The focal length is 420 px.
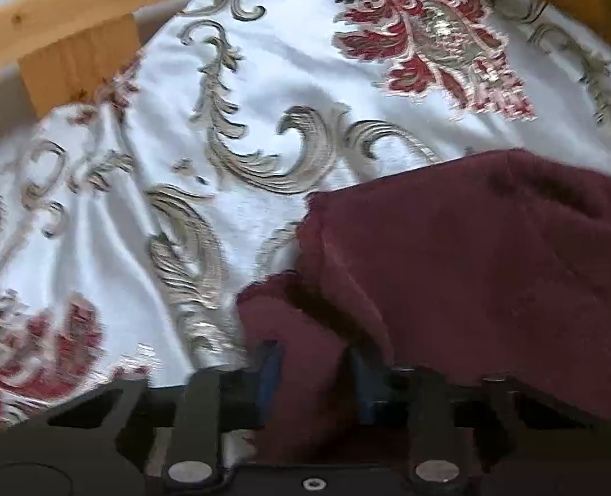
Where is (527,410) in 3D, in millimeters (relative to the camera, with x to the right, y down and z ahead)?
(49, 36, 79)

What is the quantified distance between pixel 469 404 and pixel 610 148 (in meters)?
0.254

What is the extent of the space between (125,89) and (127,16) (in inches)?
4.37

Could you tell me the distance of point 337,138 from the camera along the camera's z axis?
0.228 meters

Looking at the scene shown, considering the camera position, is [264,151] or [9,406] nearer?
[9,406]

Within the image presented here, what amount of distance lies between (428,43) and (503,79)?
63 millimetres

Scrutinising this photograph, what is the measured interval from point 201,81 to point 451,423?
0.266 metres

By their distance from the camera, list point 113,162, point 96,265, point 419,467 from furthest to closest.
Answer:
point 113,162 > point 96,265 > point 419,467

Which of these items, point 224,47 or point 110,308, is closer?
point 110,308

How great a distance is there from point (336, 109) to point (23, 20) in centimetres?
29.0

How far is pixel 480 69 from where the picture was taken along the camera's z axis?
0.856 feet

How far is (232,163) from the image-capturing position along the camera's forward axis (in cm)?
24.1

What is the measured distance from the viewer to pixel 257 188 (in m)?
0.230

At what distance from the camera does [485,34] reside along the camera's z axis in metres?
0.280

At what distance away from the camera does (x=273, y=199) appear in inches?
8.92

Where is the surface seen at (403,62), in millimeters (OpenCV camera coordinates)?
(61, -117, 243)

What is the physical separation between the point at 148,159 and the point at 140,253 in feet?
0.247

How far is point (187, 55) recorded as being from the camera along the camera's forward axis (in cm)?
28.6

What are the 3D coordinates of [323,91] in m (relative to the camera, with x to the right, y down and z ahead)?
(0.011, -0.093, 0.239)

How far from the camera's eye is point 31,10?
0.878 feet

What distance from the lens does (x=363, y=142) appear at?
8.73 inches

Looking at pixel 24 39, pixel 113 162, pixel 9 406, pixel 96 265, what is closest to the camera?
pixel 9 406

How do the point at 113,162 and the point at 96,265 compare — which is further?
the point at 113,162
